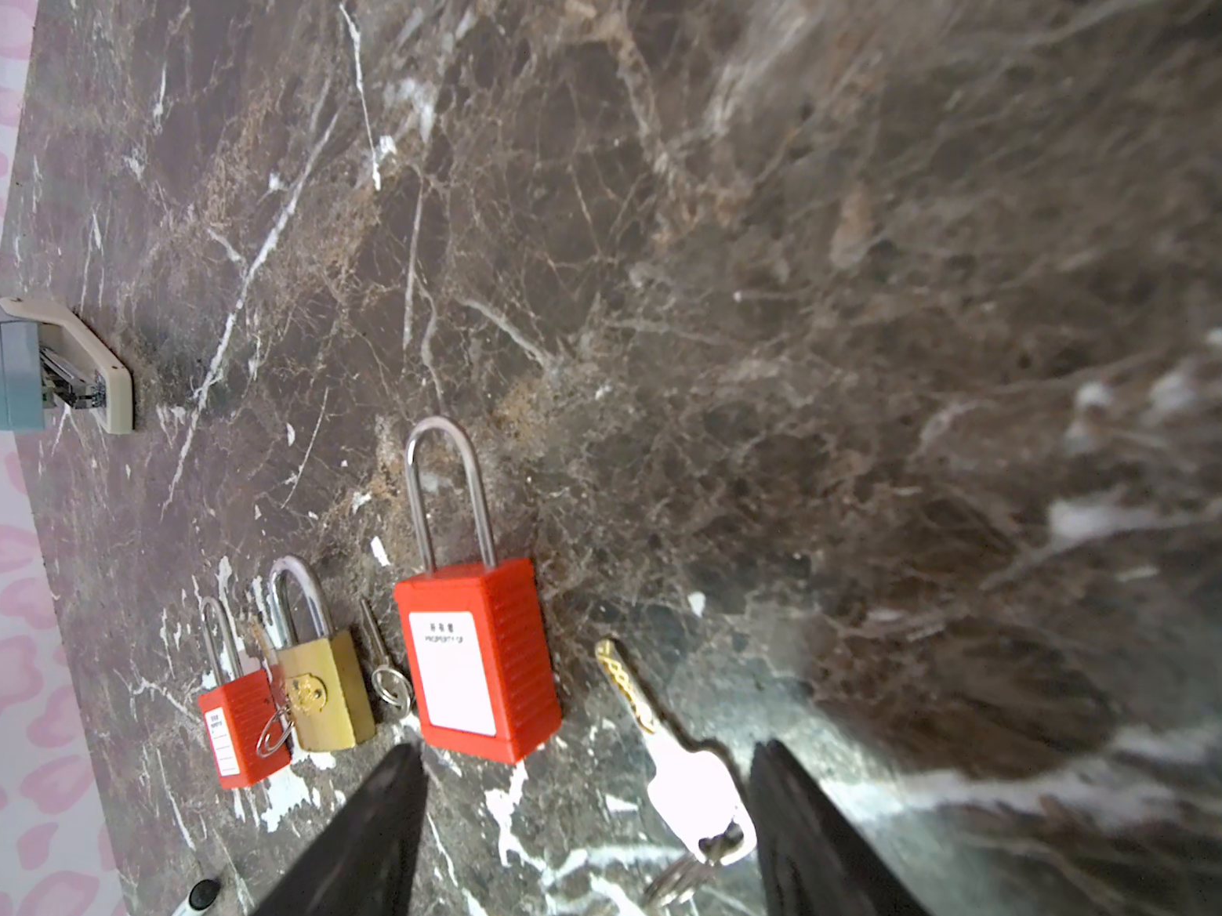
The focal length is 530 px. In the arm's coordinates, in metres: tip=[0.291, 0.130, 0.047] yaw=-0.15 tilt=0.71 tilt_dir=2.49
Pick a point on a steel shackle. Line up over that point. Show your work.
Steel shackle: at (437, 422)
Going straight down, the gripper lands at: (675, 680)
Offset right in the picture ≈ -0.067 m
Offset up in the picture ≈ 0.056 m
Picture right, in the arm's axes = (cos(yaw), sin(yaw)) = (cos(-0.15), sin(-0.15)) = (0.989, -0.149)
Picture up, in the arm's axes = (-sin(yaw), cos(yaw)) = (0.149, 0.989)
Move = offset right × picture right + offset up × picture up = -0.067 × (0.989, -0.149) + 0.056 × (0.149, 0.989) = (-0.058, 0.065) m
New position = tip + move = (0.291, 0.130) + (-0.058, 0.065) = (0.233, 0.195) m
Length of the move = √((-0.058)² + 0.065²) = 0.087 m
Lined up to begin with (within 0.02 m)? 0.087 ≥ 0.02, so no
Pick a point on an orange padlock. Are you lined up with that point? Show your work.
Orange padlock: at (469, 609)
Going straight down, the gripper lands at: (675, 680)
Offset right in the picture ≈ -0.047 m
Offset up in the picture ≈ 0.012 m
Picture right, in the arm's axes = (cos(yaw), sin(yaw)) = (cos(-0.15), sin(-0.15)) = (0.989, -0.149)
Picture up, in the arm's axes = (-sin(yaw), cos(yaw)) = (0.149, 0.989)
Move = offset right × picture right + offset up × picture up = -0.047 × (0.989, -0.149) + 0.012 × (0.149, 0.989) = (-0.045, 0.019) m
New position = tip + move = (0.291, 0.130) + (-0.045, 0.019) = (0.246, 0.149) m
Length of the move = √((-0.045)² + 0.019²) = 0.049 m
Lined up (within 0.02 m)? 0.049 ≥ 0.02, so no
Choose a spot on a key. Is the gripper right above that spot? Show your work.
Key: at (693, 788)
Going straight down, the gripper lands at: (675, 680)
Offset right in the picture ≈ 0.006 m
Offset up in the picture ≈ -0.023 m
Picture right, in the arm's axes = (cos(yaw), sin(yaw)) = (cos(-0.15), sin(-0.15)) = (0.989, -0.149)
Picture up, in the arm's axes = (-sin(yaw), cos(yaw)) = (0.149, 0.989)
Move = offset right × picture right + offset up × picture up = 0.006 × (0.989, -0.149) + (-0.023) × (0.149, 0.989) = (0.003, -0.024) m
New position = tip + move = (0.291, 0.130) + (0.003, -0.024) = (0.294, 0.106) m
Length of the move = √(0.003² + (-0.024)²) = 0.024 m
Lined up (within 0.02 m)? 0.024 ≥ 0.02, so no
